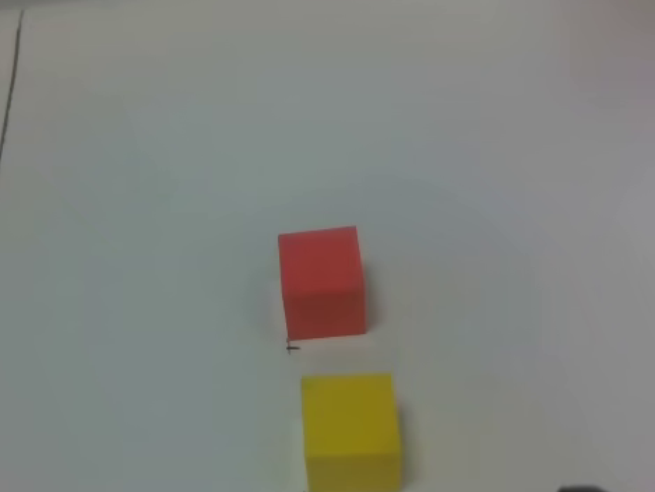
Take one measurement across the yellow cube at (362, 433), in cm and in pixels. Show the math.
Actual size ≈ 3.9 cm
Edges: (305, 436), (398, 432)
Size in the image = √((398 - 305)² + (436 - 432)²) = 93 px
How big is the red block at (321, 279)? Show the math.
Actual size ≈ 5.3 cm
Edges: (316, 231), (328, 336)
Size in the image = √((328 - 316)² + (336 - 231)²) = 106 px
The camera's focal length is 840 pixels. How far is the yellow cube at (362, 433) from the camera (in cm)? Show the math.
Depth = focal length × actual size / size in the image = 840 × 3.9 / 93 = 35.2 cm
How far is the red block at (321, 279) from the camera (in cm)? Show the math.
Depth = focal length × actual size / size in the image = 840 × 5.3 / 106 = 42.0 cm
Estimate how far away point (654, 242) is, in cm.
43.1
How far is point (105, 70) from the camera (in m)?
0.620
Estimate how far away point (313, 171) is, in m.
0.512
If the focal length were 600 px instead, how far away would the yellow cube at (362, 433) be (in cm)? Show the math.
Depth = focal length × actual size / size in the image = 600 × 3.9 / 93 = 25.2 cm
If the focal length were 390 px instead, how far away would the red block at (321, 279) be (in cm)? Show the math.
Depth = focal length × actual size / size in the image = 390 × 5.3 / 106 = 19.5 cm
